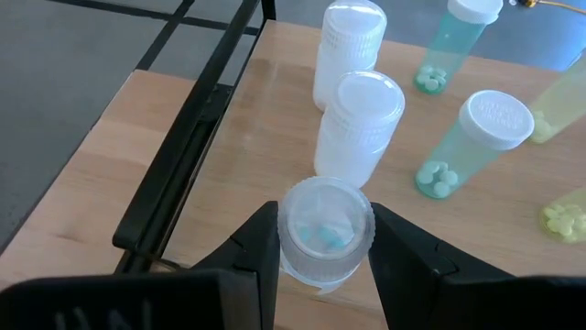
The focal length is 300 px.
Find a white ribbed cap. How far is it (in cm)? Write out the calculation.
Location: (497, 124)
Opposite edges: (467, 100), (525, 139)
Size in the image = √((525 - 467)² + (139 - 100)²) = 70 px
Real size ≈ 2.6 cm
Distance from the camera = focal length · real size / size in the image = 300 · 2.6 / 70 = 11.1 cm
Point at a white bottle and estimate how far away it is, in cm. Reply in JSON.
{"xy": [354, 18], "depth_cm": 14.5}
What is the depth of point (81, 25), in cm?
172.7
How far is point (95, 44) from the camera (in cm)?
165.2
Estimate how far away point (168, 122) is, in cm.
36.4
